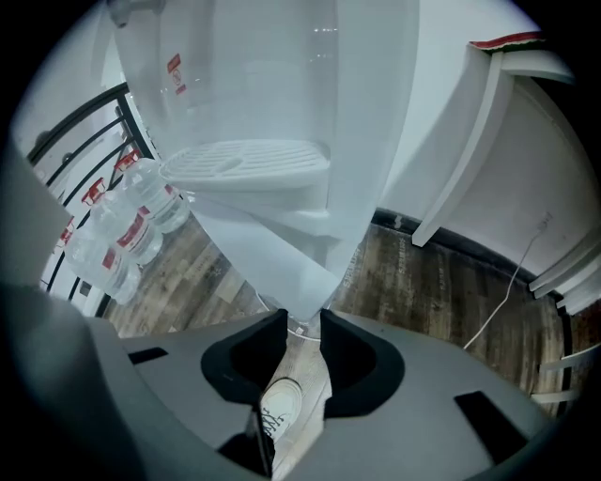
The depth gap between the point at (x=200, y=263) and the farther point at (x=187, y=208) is 20.1 centimeters.
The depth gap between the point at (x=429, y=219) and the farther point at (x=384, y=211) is 12.3 centimeters.
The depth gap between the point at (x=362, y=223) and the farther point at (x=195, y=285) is 41.5 centimeters.
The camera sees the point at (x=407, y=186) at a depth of 40.3 centimeters.
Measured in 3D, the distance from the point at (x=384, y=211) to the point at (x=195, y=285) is 84.8 centimeters.
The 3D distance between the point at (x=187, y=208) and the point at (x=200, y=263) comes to 47.5 centimeters.
